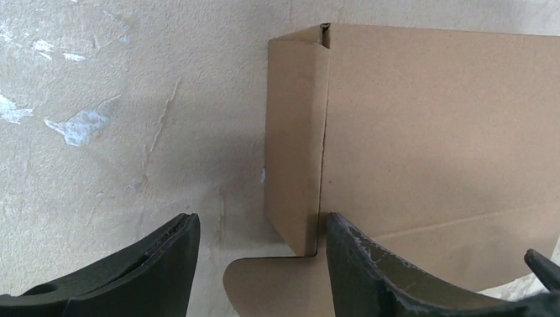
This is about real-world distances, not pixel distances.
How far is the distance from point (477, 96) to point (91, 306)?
167mm

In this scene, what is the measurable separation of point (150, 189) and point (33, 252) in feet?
0.186

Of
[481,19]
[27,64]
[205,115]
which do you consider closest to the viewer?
[27,64]

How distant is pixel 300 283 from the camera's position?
153 mm

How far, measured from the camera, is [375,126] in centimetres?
14.5

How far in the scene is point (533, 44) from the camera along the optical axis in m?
0.167

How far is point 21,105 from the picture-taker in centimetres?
14.0

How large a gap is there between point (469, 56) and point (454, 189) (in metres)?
0.062

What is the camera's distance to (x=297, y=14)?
0.172m

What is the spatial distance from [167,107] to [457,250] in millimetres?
162

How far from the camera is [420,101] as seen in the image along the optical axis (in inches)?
5.92

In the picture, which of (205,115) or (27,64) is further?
(205,115)

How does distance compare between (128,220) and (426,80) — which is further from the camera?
(128,220)

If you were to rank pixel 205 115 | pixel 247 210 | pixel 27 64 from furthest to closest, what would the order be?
pixel 247 210 → pixel 205 115 → pixel 27 64

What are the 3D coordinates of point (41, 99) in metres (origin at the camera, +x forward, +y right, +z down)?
(0.142, -0.095, -0.023)

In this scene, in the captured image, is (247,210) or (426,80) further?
(247,210)

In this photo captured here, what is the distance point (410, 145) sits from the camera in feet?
0.509

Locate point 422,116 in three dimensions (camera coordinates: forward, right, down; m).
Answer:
(0.153, 0.061, -0.018)

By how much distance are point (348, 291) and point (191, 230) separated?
62mm

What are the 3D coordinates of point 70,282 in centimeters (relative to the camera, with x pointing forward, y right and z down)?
(7.6, -4.5, 2.7)

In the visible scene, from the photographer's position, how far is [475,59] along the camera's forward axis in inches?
6.14

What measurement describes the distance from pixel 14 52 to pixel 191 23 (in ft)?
0.221

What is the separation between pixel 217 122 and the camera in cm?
17.3
